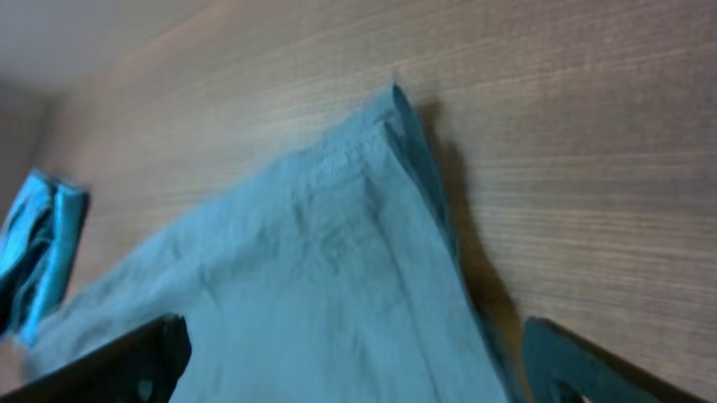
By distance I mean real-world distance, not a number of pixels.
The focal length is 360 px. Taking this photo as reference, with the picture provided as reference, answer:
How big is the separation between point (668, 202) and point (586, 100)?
0.177 feet

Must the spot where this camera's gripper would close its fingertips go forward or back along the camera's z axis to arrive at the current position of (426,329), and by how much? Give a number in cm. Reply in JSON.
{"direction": "forward", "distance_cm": 8.4}

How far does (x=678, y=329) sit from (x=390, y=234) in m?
0.12

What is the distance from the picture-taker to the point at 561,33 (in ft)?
0.57

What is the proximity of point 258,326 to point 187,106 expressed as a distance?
25.6 cm

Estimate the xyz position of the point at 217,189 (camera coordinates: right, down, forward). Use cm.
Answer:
(-12.0, -0.9, 31.7)

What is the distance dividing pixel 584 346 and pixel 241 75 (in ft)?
1.10

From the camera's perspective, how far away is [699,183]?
0.13 m

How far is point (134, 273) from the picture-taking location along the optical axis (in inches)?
14.37

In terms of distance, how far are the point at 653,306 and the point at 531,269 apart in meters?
0.04

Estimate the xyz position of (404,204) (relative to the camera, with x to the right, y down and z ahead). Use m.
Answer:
(0.027, 0.002, 0.198)

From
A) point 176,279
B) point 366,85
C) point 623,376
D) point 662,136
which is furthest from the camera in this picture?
point 176,279

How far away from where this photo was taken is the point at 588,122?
159mm

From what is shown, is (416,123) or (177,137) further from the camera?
(177,137)

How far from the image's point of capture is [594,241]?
148 mm

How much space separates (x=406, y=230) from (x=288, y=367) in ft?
0.39

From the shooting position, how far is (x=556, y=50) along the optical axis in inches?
6.84

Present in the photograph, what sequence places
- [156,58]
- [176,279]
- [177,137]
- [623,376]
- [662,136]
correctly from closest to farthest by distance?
[623,376], [662,136], [176,279], [177,137], [156,58]

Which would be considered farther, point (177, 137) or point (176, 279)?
point (177, 137)

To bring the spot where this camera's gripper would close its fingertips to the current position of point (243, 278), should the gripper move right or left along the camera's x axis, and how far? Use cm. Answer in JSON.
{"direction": "left", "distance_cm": 8.2}

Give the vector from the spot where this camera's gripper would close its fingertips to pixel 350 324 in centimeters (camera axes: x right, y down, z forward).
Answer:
(-0.3, 3.6, 11.2)

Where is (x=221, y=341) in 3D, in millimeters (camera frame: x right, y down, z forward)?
(-100, 106, 270)

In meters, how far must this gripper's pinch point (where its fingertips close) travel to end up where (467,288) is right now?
0.10

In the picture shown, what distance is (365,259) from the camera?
0.21m

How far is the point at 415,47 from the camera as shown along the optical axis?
0.736 feet

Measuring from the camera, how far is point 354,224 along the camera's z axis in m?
0.21

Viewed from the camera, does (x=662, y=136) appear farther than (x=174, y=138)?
No
